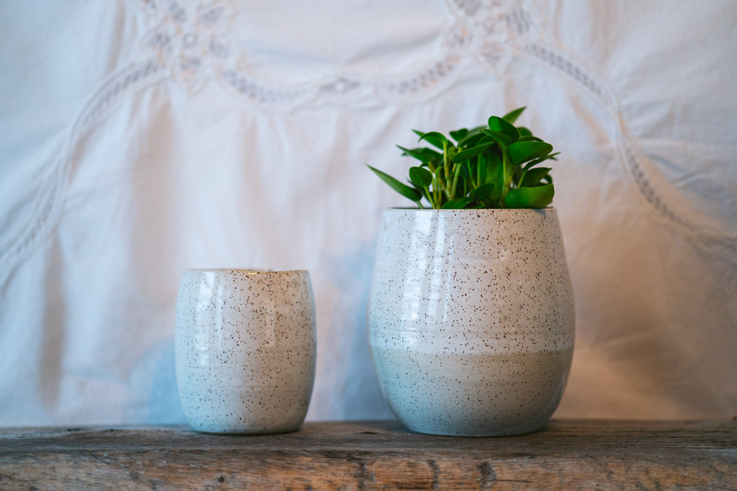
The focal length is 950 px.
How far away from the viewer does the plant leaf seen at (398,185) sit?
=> 59.9 cm
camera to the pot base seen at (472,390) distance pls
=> 56.1 cm
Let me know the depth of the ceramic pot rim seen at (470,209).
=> 56.5 cm
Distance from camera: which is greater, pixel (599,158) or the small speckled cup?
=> pixel (599,158)
